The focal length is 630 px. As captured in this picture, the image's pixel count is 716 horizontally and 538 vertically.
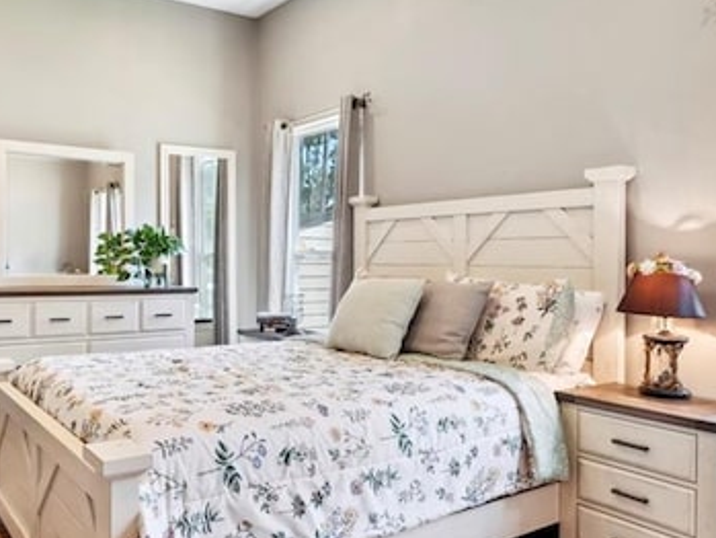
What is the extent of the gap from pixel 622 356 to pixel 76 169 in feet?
11.2

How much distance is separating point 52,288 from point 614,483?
3020mm

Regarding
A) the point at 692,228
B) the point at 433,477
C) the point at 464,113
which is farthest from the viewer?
the point at 464,113

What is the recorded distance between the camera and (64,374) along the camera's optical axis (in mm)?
2128

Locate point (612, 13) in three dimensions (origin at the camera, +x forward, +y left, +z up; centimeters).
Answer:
(297, -107, 110)

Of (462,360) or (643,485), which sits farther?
(462,360)

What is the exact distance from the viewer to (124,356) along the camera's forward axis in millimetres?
2598

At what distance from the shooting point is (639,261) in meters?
2.89

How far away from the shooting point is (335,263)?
4.14m

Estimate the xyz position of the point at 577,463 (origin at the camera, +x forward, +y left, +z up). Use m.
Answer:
(2.57, -0.79, -0.72)

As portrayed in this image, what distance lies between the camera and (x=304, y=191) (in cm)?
480

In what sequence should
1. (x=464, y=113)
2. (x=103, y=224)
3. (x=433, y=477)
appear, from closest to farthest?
(x=433, y=477), (x=464, y=113), (x=103, y=224)

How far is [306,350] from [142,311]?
1.42 metres

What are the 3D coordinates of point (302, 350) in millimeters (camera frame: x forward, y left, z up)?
(3031, 277, -388)

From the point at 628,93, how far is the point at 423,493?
75.1 inches

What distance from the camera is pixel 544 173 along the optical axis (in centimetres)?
323

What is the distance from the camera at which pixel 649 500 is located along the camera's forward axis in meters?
2.37

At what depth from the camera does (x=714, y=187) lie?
2686 millimetres

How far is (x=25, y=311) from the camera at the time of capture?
3.41 meters

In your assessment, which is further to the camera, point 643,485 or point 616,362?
point 616,362

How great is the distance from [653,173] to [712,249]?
14.8 inches

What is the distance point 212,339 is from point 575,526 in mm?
3004

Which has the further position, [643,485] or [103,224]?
[103,224]
